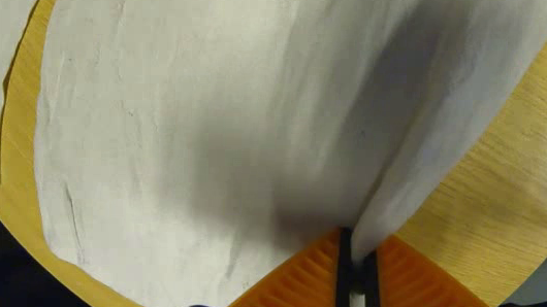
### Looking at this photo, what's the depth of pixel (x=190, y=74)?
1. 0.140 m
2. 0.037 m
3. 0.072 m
1

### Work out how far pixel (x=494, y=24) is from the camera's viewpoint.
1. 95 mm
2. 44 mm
1

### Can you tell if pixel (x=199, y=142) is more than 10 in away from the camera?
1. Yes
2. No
2

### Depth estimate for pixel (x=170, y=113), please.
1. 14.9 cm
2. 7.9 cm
1

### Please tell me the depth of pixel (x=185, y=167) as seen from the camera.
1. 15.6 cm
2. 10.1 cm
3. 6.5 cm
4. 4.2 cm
1

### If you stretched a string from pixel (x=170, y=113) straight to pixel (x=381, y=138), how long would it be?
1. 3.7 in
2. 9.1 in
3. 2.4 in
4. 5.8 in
1

